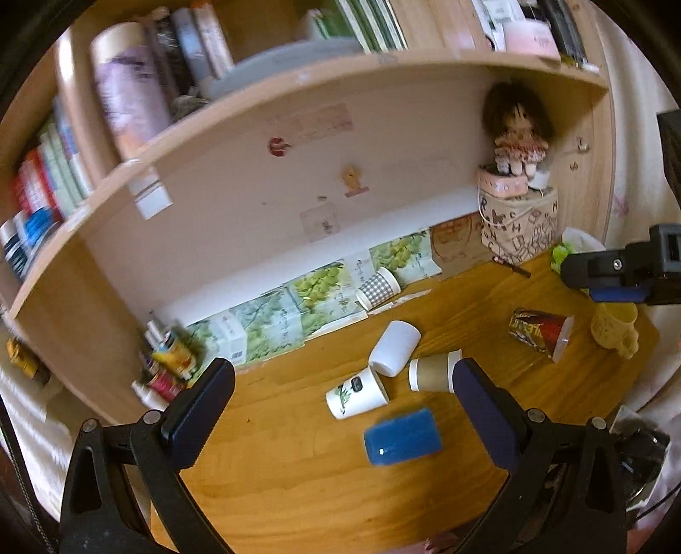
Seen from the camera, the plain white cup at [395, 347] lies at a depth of 0.425 meters.
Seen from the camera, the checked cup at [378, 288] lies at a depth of 0.555 meters.
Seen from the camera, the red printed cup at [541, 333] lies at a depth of 0.323 meters.
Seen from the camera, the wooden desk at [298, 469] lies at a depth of 0.342 meters.
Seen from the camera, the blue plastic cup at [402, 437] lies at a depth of 0.294 meters.
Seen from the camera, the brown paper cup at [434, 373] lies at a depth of 0.356 meters.
